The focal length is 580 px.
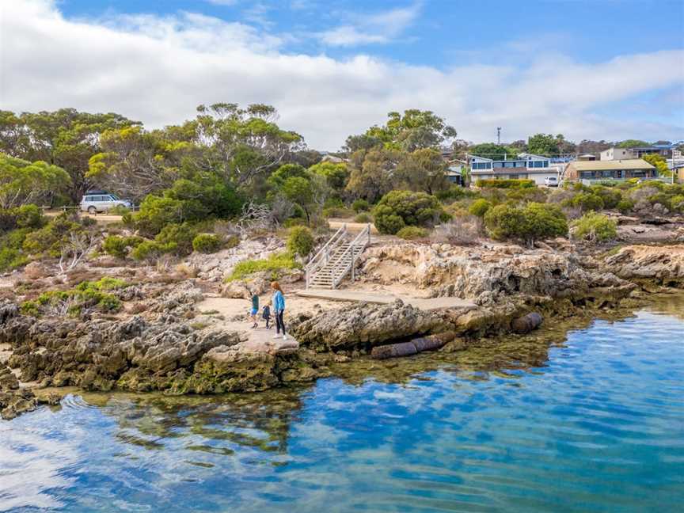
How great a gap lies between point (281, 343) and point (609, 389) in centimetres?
789

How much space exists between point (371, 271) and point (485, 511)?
1686 centimetres

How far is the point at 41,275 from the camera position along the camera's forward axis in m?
27.7

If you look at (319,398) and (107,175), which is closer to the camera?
(319,398)

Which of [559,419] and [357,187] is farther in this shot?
[357,187]

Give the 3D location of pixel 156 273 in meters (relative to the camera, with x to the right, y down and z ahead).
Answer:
(-8.89, 0.82, 27.83)

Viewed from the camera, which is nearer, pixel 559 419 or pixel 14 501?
pixel 14 501

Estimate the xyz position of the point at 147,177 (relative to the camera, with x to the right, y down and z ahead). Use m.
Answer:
(-13.25, -5.37, 39.62)

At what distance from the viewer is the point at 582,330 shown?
19281 mm

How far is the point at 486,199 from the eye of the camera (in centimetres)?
4434

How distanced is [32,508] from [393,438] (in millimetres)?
6173

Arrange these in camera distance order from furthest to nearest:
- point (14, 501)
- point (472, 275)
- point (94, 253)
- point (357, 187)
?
point (357, 187) > point (94, 253) > point (472, 275) > point (14, 501)

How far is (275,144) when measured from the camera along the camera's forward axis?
39.2 metres

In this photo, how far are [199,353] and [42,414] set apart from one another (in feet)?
12.3

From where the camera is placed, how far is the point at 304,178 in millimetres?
38906

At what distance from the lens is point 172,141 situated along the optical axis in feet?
138

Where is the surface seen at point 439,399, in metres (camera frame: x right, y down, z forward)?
(2.20, 3.21, 13.05)

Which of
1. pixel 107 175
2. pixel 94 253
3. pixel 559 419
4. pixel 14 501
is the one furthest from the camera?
pixel 107 175

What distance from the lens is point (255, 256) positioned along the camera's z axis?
28.4m

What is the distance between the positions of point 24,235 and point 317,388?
26.8 meters

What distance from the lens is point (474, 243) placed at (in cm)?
3092

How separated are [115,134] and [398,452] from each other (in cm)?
3628

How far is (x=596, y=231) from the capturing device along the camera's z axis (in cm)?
4000
